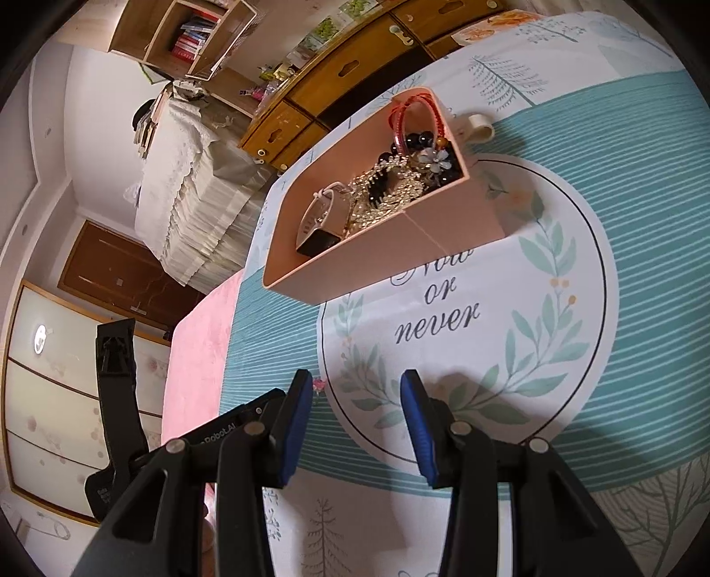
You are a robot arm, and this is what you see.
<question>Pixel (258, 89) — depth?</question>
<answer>100.1 cm.</answer>
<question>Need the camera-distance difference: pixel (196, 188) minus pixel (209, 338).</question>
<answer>26.0 cm.</answer>
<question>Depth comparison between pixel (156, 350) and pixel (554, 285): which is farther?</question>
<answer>Pixel (156, 350).</answer>
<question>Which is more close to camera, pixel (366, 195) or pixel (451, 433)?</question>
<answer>Pixel (451, 433).</answer>
